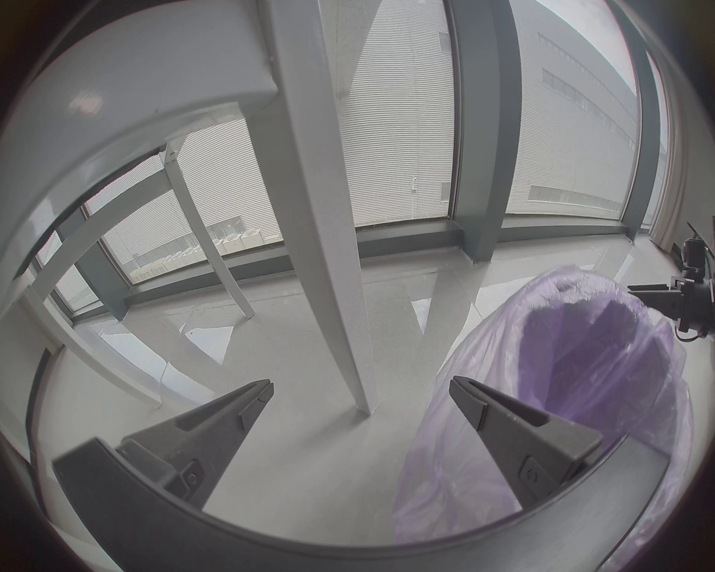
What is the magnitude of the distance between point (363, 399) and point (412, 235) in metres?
0.450

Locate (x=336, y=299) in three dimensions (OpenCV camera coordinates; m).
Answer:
(-0.010, 0.006, 0.095)

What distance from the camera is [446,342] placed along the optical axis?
0.349 metres

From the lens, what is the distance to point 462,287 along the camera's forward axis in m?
0.444

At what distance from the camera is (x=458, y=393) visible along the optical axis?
0.083 meters

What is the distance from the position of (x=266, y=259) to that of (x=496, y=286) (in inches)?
25.29

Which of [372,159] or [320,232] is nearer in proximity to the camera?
[320,232]

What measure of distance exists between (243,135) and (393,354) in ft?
2.029

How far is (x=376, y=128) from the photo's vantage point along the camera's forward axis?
0.393m

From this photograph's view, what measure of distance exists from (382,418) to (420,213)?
54.3 centimetres

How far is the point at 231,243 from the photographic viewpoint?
0.559 m

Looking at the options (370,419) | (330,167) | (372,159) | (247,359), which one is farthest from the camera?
(372,159)

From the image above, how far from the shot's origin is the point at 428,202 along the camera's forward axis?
1.750 feet

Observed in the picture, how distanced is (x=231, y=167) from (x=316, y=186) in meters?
0.555

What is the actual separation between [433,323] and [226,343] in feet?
1.580

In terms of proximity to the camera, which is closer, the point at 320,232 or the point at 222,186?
the point at 320,232

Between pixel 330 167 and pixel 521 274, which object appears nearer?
pixel 330 167

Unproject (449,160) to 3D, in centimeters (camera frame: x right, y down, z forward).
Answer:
(25.8, -35.4, 44.8)

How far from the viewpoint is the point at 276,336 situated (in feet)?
1.345

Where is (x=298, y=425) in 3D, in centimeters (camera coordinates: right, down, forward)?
(-9.6, 22.7, 26.9)

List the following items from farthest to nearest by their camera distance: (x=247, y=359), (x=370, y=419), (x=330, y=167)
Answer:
(x=247, y=359) → (x=370, y=419) → (x=330, y=167)

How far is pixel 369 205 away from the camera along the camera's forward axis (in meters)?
0.533

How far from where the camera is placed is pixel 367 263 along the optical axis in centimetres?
55.6
